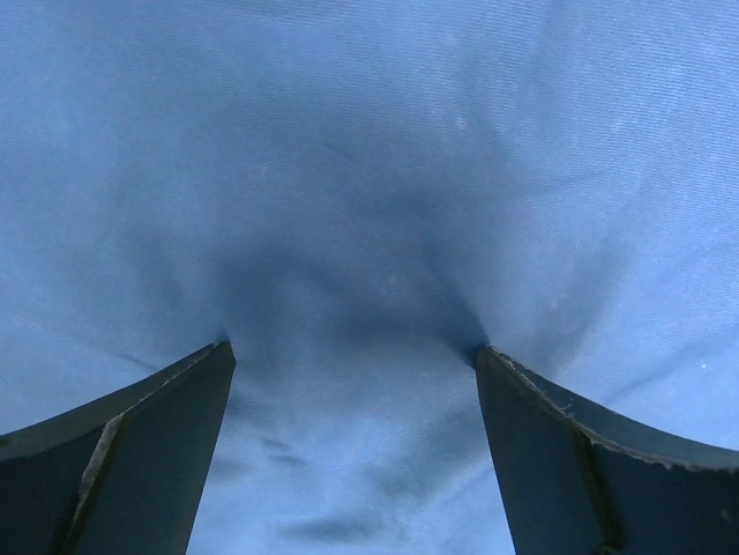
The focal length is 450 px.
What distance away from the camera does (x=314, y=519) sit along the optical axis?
0.182m

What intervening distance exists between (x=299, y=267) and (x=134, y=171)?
0.168 ft

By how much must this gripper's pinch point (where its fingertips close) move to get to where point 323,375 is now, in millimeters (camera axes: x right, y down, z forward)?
(-10, 7, 1)

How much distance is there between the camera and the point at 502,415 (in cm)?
11.7

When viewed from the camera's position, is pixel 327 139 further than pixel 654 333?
No

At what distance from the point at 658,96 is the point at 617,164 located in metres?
0.018

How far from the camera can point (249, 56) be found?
108mm

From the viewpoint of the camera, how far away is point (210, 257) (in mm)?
131

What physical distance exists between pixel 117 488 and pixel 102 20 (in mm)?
104

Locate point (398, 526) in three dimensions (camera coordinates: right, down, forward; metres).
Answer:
(0.009, 0.101, 0.184)

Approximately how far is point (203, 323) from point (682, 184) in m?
0.145

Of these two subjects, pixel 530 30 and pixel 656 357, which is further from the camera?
pixel 656 357

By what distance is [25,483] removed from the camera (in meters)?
0.060

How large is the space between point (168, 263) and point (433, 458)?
0.374 feet

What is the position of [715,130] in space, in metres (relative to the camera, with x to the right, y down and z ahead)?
(0.088, -0.039, 0.115)

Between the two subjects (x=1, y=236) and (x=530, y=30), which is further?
(x=1, y=236)

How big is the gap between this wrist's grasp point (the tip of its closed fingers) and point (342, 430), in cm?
3.2

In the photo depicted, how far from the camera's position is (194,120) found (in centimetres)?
11.5

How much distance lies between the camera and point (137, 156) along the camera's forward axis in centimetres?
11.9

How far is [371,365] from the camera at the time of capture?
0.148 meters

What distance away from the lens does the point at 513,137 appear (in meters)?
0.116

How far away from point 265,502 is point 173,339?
0.079 m

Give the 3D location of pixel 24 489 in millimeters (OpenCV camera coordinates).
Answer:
(-47, 28, 60)

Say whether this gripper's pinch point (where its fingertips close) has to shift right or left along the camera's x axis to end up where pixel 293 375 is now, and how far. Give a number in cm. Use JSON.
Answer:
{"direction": "left", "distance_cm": 1.9}

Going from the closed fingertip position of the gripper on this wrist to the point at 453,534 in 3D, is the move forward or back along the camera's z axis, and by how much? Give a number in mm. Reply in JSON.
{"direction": "forward", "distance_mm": 37}
